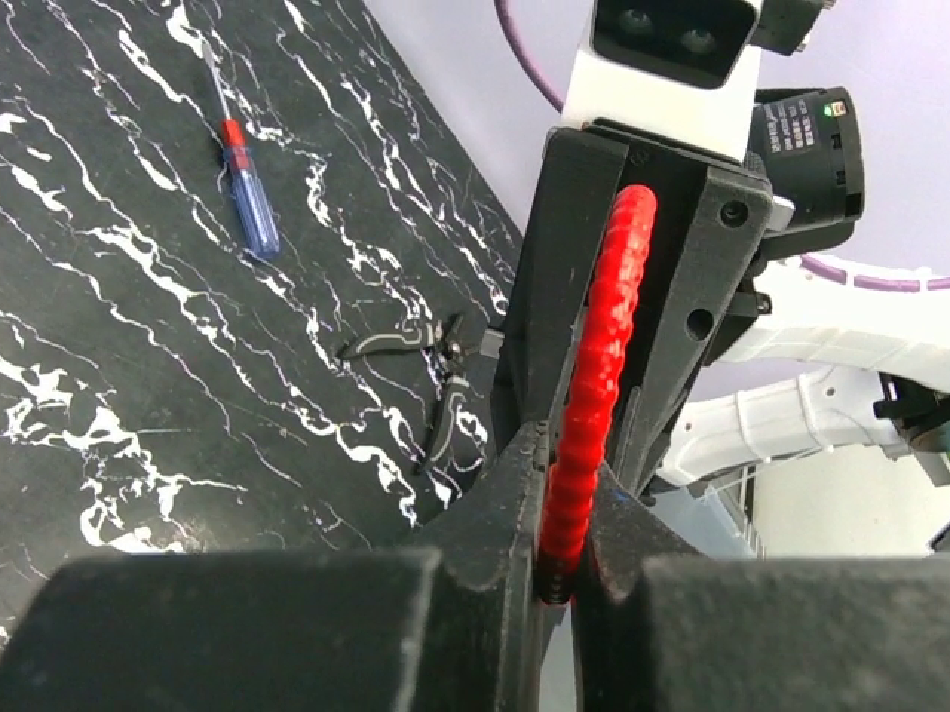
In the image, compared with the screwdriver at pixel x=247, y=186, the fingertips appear lower.
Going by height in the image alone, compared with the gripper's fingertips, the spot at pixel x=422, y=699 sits lower.
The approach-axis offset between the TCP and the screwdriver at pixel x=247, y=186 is 12.2 inches.
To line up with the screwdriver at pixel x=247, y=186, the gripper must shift left.
